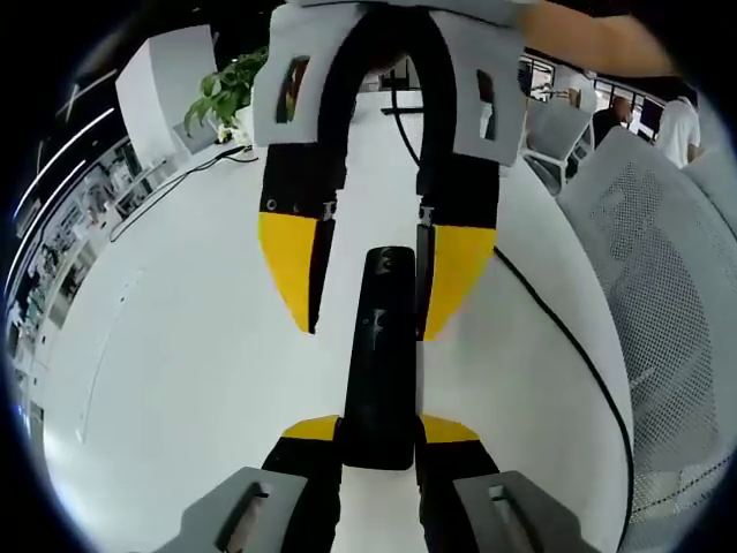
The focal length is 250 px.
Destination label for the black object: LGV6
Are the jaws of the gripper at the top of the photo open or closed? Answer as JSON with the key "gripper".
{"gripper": "open"}
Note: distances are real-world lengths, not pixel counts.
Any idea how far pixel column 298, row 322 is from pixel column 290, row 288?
Around 1.7 cm
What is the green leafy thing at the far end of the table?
A plant
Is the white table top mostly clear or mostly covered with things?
Mostly clear
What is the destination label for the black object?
The destination label for the black object is LGV6.
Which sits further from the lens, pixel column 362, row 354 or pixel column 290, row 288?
Pixel column 362, row 354
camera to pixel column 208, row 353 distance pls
Around 16.2 cm
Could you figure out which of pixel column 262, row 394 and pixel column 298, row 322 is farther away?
Pixel column 262, row 394
